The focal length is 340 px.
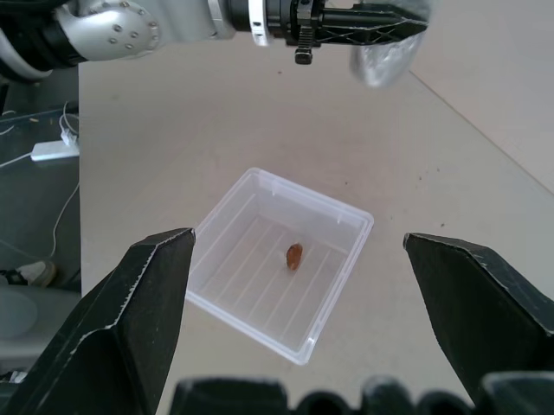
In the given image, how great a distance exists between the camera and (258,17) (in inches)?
8.96

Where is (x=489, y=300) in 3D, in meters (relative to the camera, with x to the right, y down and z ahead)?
(0.043, 0.018, 0.067)

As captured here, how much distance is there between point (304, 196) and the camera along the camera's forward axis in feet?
0.863

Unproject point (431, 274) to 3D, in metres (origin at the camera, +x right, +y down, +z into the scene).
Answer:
(0.041, 0.018, 0.090)

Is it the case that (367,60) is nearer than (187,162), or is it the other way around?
(367,60)

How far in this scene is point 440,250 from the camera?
0.085 metres

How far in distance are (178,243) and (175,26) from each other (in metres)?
0.203

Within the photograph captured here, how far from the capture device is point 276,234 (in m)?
0.290

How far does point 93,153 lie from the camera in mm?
337

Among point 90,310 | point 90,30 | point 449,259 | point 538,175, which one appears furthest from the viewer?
point 538,175

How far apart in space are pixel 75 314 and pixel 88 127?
355 millimetres

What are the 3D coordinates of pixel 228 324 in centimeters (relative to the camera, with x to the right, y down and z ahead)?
(-3.3, 8.2, 23.8)

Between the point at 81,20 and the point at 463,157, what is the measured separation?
0.343 meters

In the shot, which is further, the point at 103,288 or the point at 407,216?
the point at 407,216

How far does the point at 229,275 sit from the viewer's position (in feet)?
0.871

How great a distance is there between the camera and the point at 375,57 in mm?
240

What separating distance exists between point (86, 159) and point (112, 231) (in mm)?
95

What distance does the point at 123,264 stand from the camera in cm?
7.0

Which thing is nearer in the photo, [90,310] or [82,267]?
[90,310]

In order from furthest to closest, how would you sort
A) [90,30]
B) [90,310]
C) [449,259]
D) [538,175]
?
[538,175] > [90,30] > [449,259] > [90,310]

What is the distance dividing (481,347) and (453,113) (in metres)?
0.368

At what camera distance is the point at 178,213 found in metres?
0.298

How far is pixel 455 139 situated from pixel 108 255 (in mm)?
347
